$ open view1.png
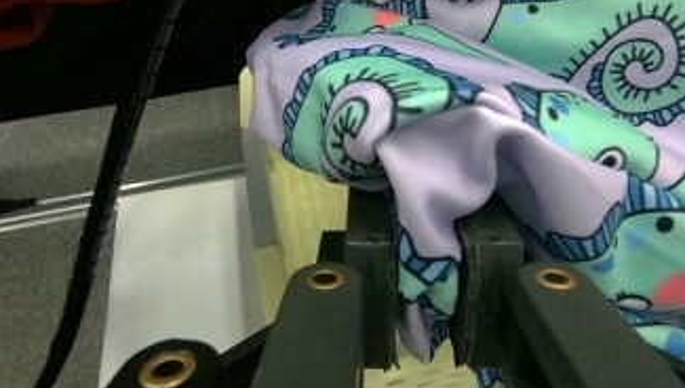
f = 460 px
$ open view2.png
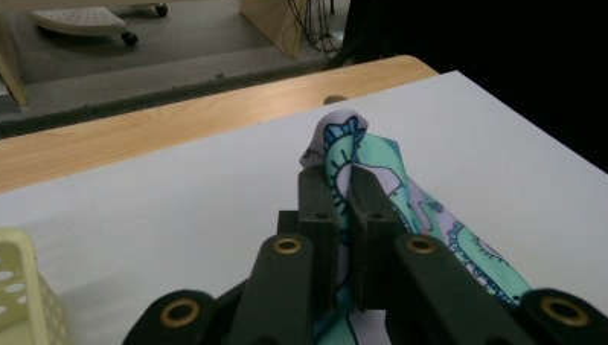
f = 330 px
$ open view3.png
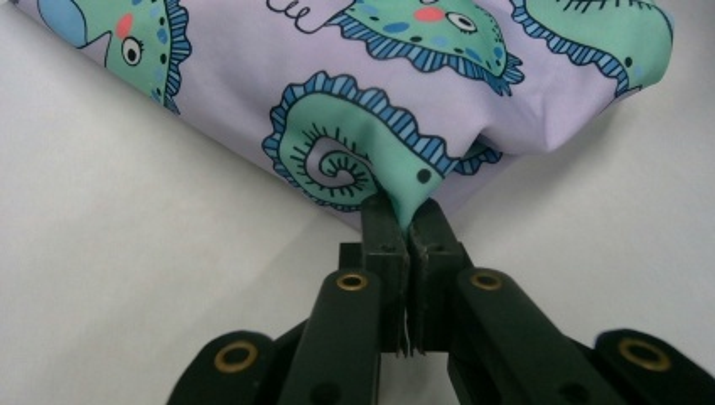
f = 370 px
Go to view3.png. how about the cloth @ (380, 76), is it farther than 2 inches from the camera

yes

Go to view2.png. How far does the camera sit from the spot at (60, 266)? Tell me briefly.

9.7 inches.

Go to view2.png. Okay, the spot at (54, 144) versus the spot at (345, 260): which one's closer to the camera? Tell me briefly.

Closer: the spot at (345, 260)

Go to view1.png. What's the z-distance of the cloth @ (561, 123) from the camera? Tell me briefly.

That's 3.1 inches.

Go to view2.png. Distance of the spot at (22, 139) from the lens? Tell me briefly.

Somewhere near 13.5 inches.

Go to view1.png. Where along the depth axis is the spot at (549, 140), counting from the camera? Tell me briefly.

It's about 2.9 inches away.

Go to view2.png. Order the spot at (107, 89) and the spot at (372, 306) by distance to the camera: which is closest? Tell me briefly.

The spot at (372, 306) is closest.

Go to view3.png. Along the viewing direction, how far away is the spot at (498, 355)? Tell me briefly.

The spot at (498, 355) sits about 2.3 inches away.

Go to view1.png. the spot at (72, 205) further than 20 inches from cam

yes

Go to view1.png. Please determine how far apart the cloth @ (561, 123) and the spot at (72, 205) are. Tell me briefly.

Roughly 53.0 inches.

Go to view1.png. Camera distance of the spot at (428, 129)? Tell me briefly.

I'd estimate 3.0 inches.

